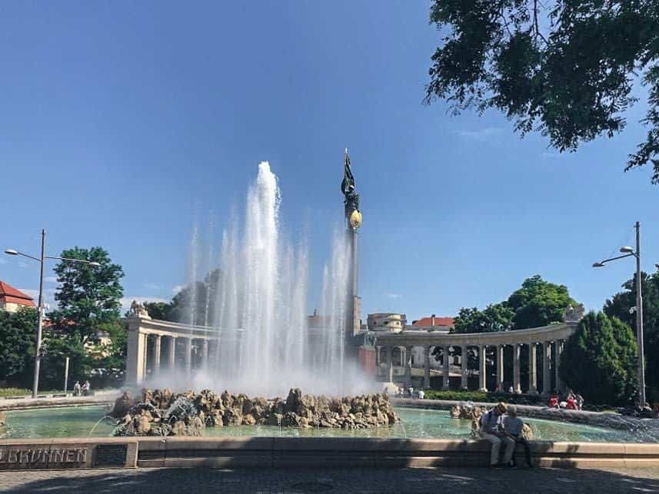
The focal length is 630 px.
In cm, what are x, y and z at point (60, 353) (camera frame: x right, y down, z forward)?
(-2772, 1101, 6469)

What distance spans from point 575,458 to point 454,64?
9965 mm

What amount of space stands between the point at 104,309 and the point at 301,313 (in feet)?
117

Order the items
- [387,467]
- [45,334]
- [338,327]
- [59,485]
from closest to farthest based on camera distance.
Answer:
[59,485] < [387,467] < [338,327] < [45,334]

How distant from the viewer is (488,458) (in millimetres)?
13984

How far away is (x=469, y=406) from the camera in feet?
112

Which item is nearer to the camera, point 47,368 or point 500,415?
point 500,415

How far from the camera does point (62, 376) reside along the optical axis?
6638 cm

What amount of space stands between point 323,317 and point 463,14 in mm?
40158

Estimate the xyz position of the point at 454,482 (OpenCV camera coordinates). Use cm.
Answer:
(243, 459, 1220)

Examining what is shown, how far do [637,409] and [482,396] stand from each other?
2450 centimetres

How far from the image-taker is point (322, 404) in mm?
26830

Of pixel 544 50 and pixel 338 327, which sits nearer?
pixel 544 50

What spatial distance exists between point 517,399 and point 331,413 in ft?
99.5

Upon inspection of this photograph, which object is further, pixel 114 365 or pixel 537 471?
pixel 114 365

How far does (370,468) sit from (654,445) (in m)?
6.97

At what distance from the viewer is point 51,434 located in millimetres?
22724

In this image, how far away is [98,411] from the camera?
1336 inches

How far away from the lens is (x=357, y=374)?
180 feet

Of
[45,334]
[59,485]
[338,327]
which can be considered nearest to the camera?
[59,485]

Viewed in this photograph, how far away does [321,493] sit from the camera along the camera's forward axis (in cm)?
1109

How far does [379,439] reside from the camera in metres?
13.8

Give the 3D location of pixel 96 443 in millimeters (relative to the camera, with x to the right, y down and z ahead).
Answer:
(-4808, 4063, 12954)
